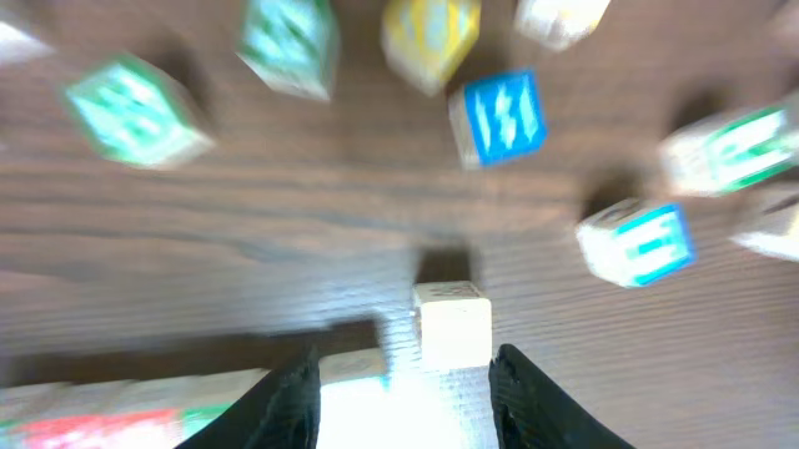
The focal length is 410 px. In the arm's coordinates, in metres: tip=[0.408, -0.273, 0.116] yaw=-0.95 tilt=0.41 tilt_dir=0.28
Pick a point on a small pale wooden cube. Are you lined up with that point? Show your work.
Small pale wooden cube: at (453, 307)
Spot straight below the gripper: (368, 277)
Error right in the picture ≈ 0.036 m
Error up in the picture ≈ -0.008 m
Picture right, in the arm's axes = (cos(yaw), sin(yaw)) = (cos(-0.95), sin(-0.95)) = (0.582, -0.813)
Picture up, in the arm's axes = (-sin(yaw), cos(yaw)) = (0.813, 0.582)
Move = error right * picture right + error up * picture up = 0.036 * (0.582, -0.813) + (-0.008) * (0.813, 0.582) = (0.014, -0.034) m
Goal = tip + move = (0.408, -0.273) + (0.014, -0.034) = (0.422, -0.307) m
Length of the move = sqrt(0.014^2 + (-0.034)^2) = 0.037 m
Lined up (within 0.02 m)? 0.037 >= 0.02, so no
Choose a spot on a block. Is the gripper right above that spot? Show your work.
Block: at (633, 237)
Spot straight below the gripper: (368, 277)
Error right in the picture ≈ 0.119 m
Error up in the picture ≈ 0.023 m
Picture right, in the arm's axes = (cos(yaw), sin(yaw)) = (cos(-0.95), sin(-0.95)) = (0.582, -0.813)
Picture up, in the arm's axes = (-sin(yaw), cos(yaw)) = (0.813, 0.582)
Move = error right * picture right + error up * picture up = 0.119 * (0.582, -0.813) + 0.023 * (0.813, 0.582) = (0.088, -0.083) m
Goal = tip + move = (0.408, -0.273) + (0.088, -0.083) = (0.496, -0.356) m
Length of the move = sqrt(0.088^2 + (-0.083)^2) = 0.121 m
Lined up (within 0.02 m)? 0.121 >= 0.02, so no
